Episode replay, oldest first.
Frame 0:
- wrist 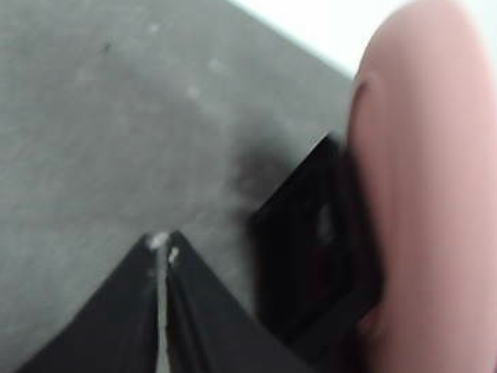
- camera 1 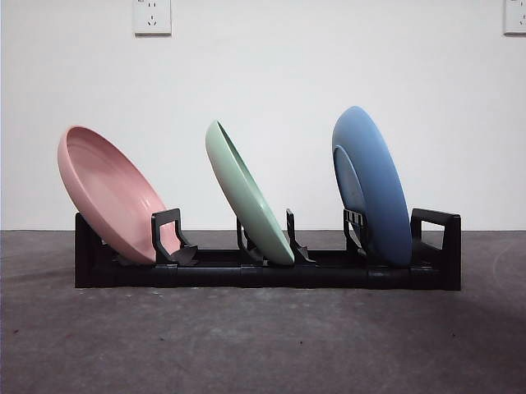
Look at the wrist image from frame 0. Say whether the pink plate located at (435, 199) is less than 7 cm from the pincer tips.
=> No
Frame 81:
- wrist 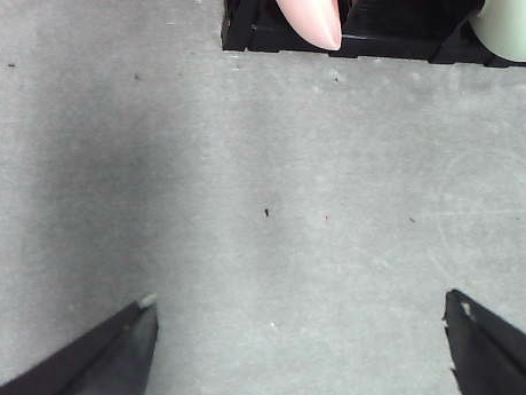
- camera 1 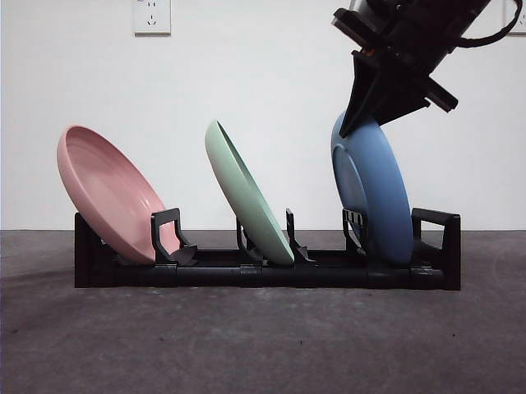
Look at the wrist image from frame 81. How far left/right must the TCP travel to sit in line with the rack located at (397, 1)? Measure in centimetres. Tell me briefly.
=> I'd say 7.5 cm right.
